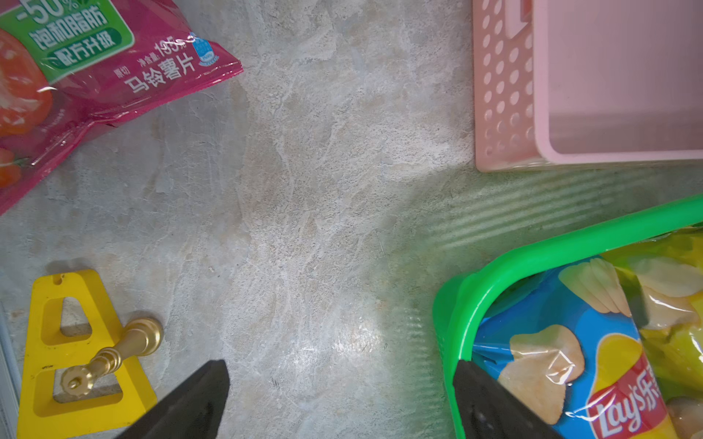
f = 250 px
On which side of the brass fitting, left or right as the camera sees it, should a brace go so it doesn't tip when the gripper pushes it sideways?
left

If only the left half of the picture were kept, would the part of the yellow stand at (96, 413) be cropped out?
no

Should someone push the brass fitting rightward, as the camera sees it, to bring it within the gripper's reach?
yes

